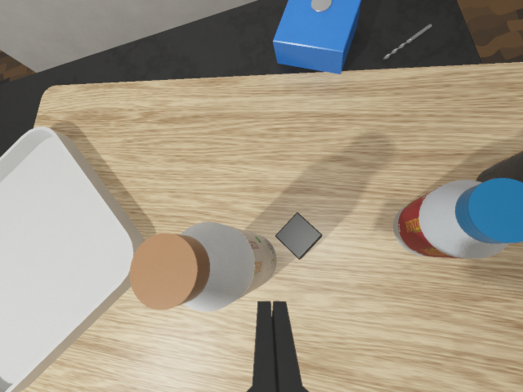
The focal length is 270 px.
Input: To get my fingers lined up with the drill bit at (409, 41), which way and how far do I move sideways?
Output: 13.9cm to the right
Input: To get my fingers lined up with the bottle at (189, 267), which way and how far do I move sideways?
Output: 3.3cm to the left
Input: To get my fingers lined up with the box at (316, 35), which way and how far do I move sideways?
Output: 4.8cm to the right
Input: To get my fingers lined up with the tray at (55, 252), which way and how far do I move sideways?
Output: 22.3cm to the left
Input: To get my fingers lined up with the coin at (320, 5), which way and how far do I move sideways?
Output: 5.2cm to the right
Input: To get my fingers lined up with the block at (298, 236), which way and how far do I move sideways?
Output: 2.6cm to the right
